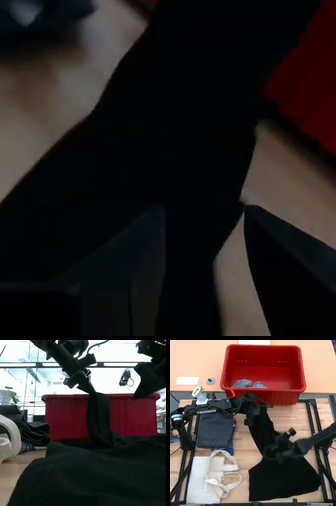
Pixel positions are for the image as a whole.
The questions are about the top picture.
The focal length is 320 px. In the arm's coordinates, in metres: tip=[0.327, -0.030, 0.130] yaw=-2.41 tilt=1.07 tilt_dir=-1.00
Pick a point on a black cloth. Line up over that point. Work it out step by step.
Black cloth: pixel (194, 131)
Where the gripper would land: (129, 317)
Offset right in the image ≈ 0.043 m
Offset up in the image ≈ 0.168 m
Image right, in the arm's axes = (cos(yaw), sin(yaw)) = (cos(-2.41), sin(-2.41)) = (-0.744, -0.668)
Image up, in the arm's axes = (-sin(yaw), cos(yaw)) = (0.668, -0.744)
Move = offset right * image right + offset up * image up = 0.043 * (-0.744, -0.668) + 0.168 * (0.668, -0.744) = (0.080, -0.154) m
New position = tip + move = (0.327, -0.030) + (0.080, -0.154) = (0.407, -0.184) m
Length of the move = sqrt(0.080^2 + (-0.154)^2) = 0.174 m
Lined up already (within 0.02 m)? 0.174 >= 0.02, so no
